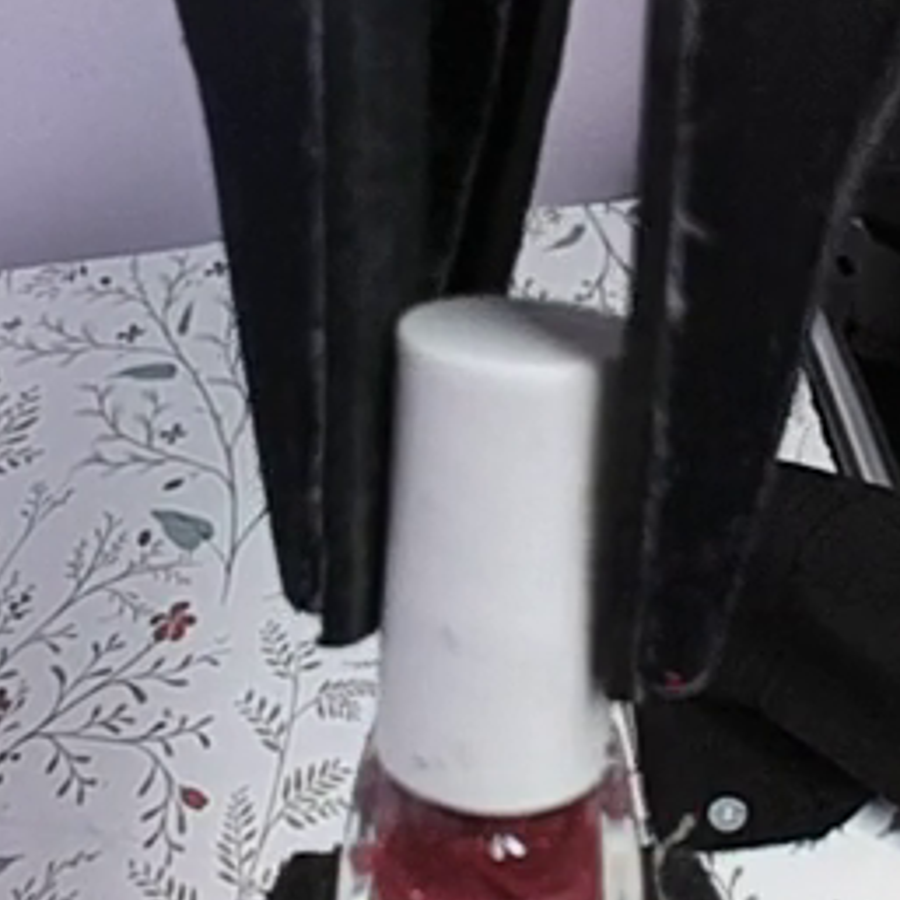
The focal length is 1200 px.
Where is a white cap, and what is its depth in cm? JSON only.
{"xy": [492, 709], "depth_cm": 7.0}
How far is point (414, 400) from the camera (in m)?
0.068
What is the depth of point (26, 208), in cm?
68.2
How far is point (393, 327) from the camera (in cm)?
7.0
